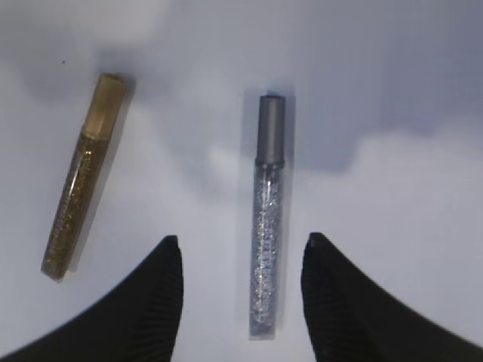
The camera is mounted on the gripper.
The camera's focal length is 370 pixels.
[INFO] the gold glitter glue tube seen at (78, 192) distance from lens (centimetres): 19.7
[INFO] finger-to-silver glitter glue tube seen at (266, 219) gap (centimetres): 5.3
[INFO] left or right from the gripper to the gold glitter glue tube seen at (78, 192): left
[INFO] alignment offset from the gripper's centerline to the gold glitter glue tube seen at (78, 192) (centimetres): 8.4 left, then 2.1 down
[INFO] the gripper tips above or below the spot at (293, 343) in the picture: above
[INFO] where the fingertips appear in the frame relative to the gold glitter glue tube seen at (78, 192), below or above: below
